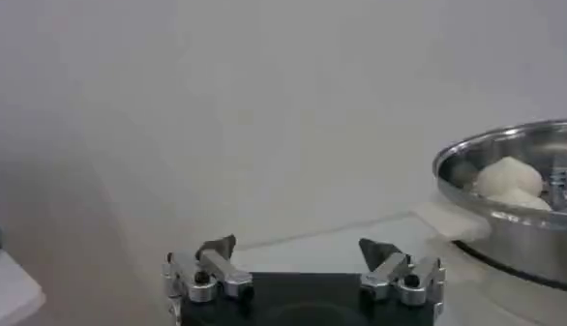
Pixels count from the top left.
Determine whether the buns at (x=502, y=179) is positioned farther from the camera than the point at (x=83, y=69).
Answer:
No.
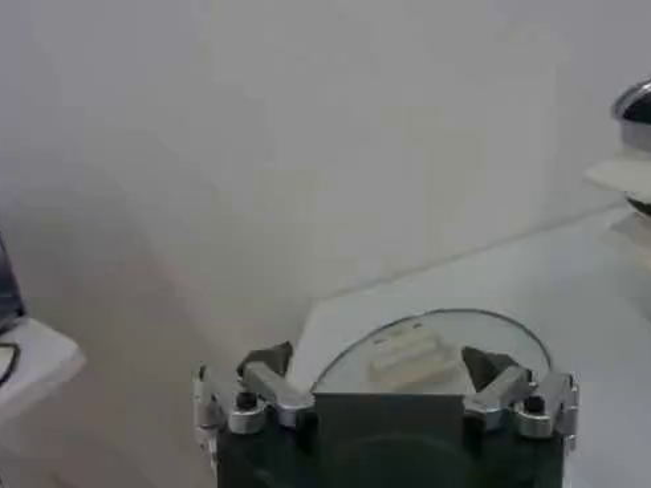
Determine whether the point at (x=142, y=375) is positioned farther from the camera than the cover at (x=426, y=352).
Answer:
Yes.
